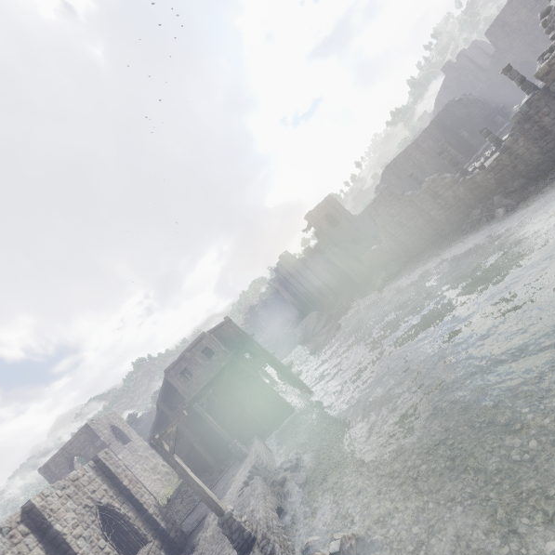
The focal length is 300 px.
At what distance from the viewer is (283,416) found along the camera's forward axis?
25.7m

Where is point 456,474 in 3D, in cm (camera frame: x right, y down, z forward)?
(498, 548, 806)

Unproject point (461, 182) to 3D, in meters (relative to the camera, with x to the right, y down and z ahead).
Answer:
(13.72, -7.03, 22.05)

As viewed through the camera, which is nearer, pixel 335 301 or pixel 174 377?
pixel 174 377

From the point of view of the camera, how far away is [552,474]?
6235 mm

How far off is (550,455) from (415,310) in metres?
15.7

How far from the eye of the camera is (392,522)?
8358mm

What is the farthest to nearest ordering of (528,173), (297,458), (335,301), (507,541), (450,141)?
(335,301)
(450,141)
(528,173)
(297,458)
(507,541)

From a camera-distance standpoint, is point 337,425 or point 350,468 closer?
point 350,468

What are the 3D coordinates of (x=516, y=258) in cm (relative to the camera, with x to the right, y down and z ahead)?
(1232, -94, 1514)

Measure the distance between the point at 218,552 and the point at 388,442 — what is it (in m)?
7.94

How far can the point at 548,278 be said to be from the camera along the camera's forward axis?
11.8m

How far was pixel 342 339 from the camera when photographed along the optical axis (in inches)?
1310

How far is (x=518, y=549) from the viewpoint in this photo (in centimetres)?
559

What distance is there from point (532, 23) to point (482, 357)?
1771 inches

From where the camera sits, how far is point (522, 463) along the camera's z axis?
692 cm

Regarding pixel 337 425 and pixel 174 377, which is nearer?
pixel 337 425

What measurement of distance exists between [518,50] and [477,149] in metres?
13.7

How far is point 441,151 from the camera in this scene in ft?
81.0

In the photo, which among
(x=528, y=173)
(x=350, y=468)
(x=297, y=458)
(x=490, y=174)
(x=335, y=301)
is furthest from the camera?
(x=335, y=301)

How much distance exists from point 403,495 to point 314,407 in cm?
1391

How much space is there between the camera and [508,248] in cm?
1651

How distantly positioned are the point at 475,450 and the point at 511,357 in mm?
3720
